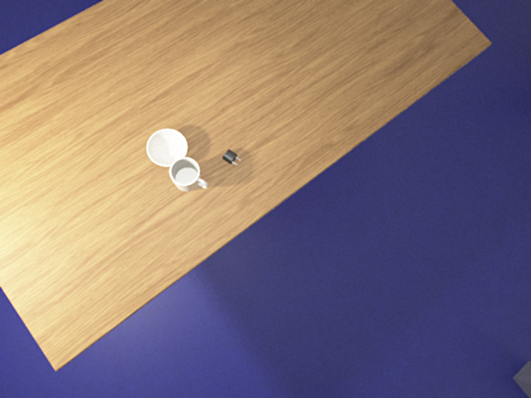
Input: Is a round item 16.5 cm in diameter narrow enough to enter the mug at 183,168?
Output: no
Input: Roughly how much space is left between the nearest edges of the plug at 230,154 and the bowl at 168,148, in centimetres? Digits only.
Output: 11.0
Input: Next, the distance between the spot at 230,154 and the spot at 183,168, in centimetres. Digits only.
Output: 14.9
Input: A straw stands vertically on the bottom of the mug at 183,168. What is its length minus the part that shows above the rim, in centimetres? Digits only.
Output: 7.8
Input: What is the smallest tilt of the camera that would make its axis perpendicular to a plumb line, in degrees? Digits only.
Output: 76
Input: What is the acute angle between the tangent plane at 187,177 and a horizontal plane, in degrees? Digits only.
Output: 0
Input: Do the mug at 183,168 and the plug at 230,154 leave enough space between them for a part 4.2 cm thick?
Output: yes
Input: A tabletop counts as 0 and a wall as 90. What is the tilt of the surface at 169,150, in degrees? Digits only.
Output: 0
